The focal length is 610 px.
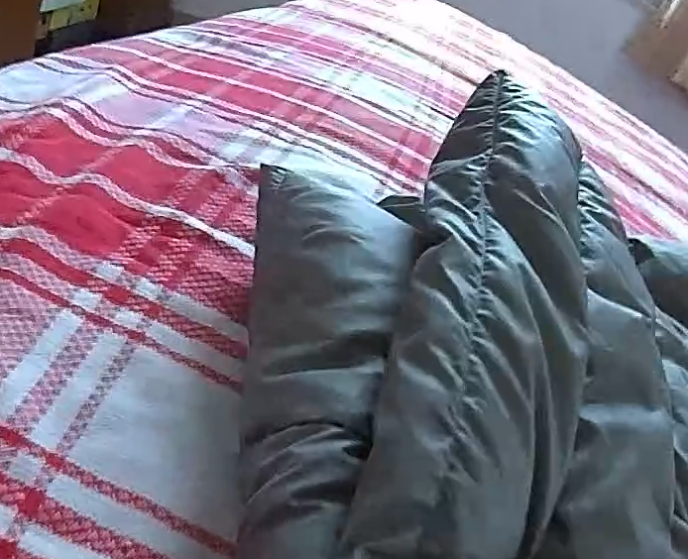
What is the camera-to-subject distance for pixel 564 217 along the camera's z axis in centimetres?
14.7

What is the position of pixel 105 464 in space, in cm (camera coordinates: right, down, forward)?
(-5.4, 4.0, 12.7)

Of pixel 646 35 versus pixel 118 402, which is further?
pixel 646 35

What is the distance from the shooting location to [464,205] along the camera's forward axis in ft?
0.47

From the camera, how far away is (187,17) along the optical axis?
207.6 centimetres

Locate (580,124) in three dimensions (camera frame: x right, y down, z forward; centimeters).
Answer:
(29.8, -21.1, 72.8)

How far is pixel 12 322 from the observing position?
5.78 inches

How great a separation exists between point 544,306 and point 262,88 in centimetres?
27.1

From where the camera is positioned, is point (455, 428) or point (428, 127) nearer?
point (455, 428)

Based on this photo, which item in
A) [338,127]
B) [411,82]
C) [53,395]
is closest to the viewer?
[53,395]

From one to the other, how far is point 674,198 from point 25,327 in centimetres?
72.2

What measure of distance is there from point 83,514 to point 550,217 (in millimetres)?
127

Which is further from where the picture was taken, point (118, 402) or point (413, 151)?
point (413, 151)

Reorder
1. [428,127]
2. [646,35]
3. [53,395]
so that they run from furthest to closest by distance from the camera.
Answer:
[646,35] → [428,127] → [53,395]

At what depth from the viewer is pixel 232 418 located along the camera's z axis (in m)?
0.15

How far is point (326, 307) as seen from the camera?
0.443ft

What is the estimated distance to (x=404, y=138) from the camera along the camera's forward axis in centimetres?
36.9

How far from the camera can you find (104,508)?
0.12m

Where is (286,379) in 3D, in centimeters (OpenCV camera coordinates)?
(-1.2, 2.0, 12.3)

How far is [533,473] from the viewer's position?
108 mm

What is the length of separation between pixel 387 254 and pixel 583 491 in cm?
7.0

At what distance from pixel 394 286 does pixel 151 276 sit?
0.08 m
